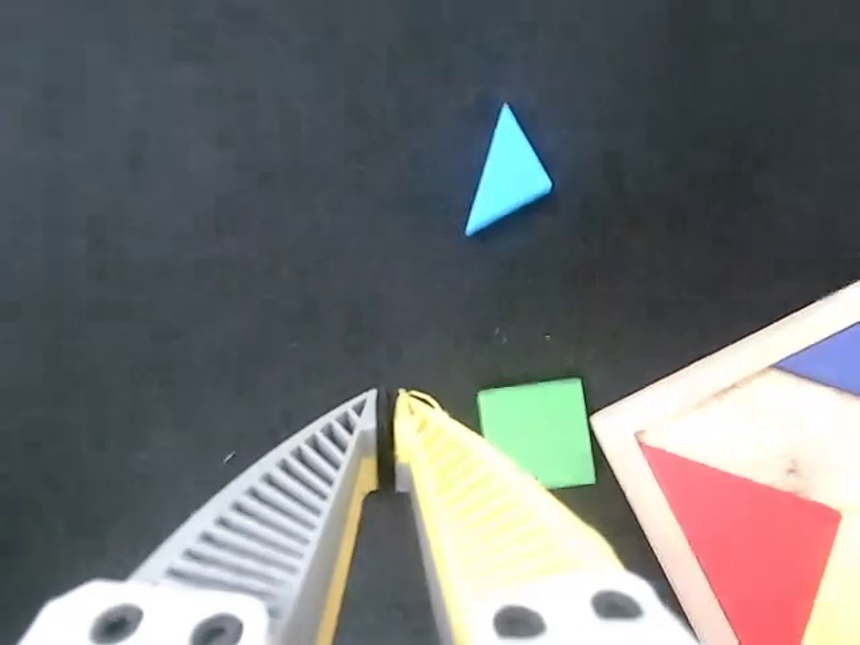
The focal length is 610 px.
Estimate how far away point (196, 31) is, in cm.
23.0
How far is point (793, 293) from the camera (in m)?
0.209
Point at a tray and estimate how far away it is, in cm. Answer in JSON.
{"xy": [632, 410], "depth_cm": 20.9}
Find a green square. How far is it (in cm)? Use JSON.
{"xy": [538, 430], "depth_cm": 20.8}
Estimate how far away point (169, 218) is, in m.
0.225
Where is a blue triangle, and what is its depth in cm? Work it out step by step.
Location: (509, 172)
Opposite edges: (483, 168), (551, 189)
Apparent size = sqrt((551 - 483)^2 + (189 - 168)^2) = 71 px
True size ≈ 2.5 cm
Depth = focal length * true size / apparent size = 610 * 2.5 / 71 = 21.5 cm
